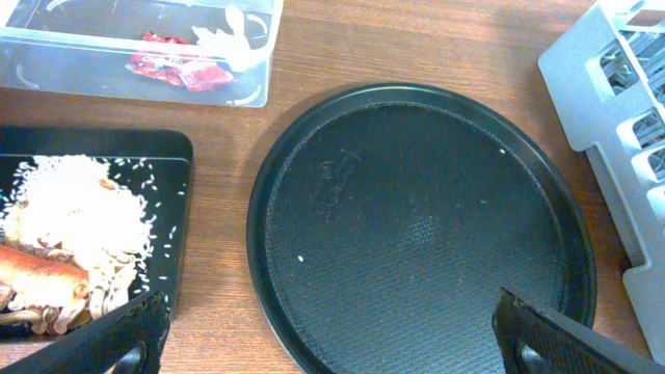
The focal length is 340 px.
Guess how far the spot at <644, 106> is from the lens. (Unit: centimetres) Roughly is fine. about 35 cm
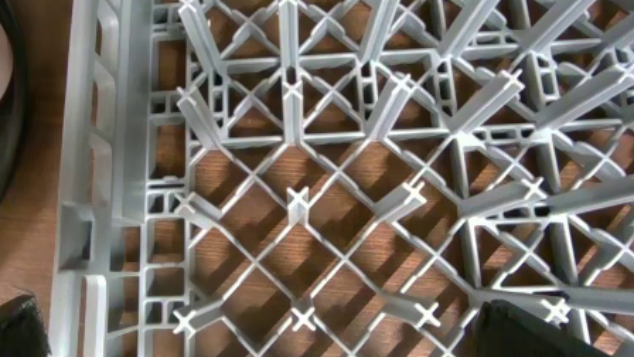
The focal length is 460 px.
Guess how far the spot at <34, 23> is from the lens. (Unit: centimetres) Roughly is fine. about 33 cm
